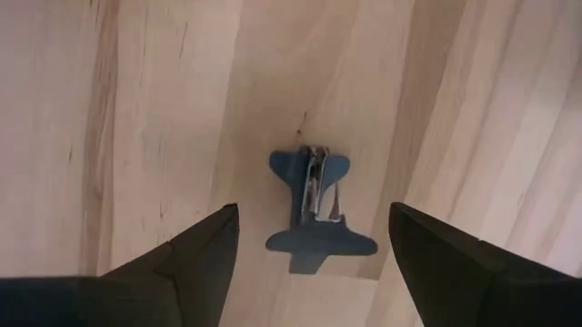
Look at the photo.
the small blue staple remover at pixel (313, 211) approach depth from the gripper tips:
0.024 metres
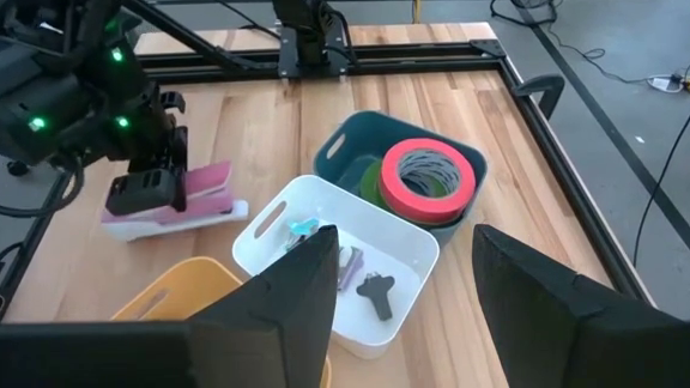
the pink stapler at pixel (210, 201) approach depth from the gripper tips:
0.337 metres
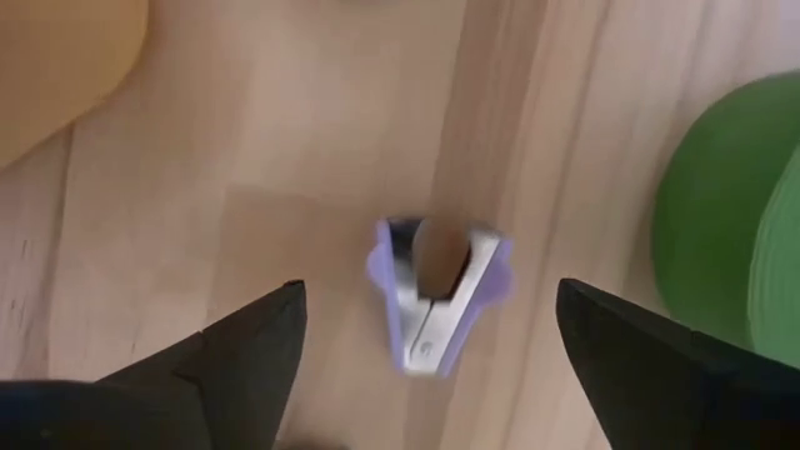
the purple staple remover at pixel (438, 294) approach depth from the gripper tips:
0.032 metres
